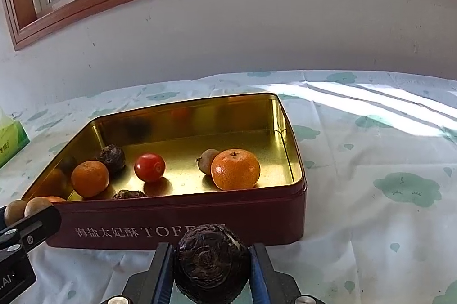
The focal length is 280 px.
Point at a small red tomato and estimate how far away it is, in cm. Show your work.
Position in the image: (148, 165)
Opposite edges: (134, 167), (165, 167)
Size in pixels = 165 - 134 = 31 px
Real size: about 3.1 cm
Depth = focal length * real size / size in pixels = 280 * 3.1 / 31 = 28.0 cm
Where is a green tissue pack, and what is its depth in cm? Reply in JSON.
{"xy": [1, 137], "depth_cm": 40.0}
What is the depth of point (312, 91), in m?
0.418
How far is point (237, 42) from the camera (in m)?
0.614
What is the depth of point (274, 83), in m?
0.467
